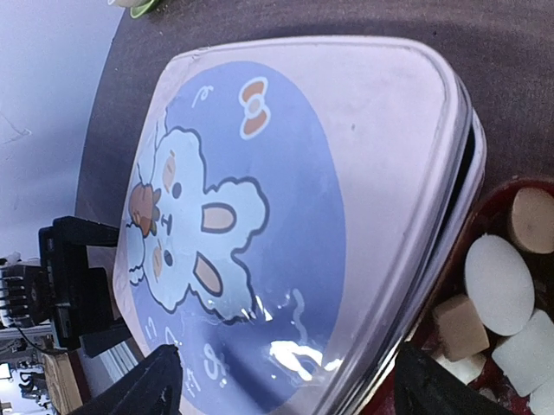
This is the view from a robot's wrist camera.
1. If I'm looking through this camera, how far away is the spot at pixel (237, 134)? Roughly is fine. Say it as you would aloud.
ten centimetres
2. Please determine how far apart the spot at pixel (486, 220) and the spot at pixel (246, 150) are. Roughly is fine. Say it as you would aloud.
nine centimetres
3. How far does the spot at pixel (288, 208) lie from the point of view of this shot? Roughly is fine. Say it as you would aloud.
eight centimetres
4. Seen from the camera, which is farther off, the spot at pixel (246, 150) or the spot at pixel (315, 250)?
the spot at pixel (246, 150)
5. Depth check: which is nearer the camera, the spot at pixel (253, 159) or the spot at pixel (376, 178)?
the spot at pixel (376, 178)
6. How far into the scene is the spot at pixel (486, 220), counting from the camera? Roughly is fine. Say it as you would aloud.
nine centimetres
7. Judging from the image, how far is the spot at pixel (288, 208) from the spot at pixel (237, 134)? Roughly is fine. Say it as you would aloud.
four centimetres
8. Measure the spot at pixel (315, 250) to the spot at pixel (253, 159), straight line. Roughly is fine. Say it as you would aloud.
four centimetres
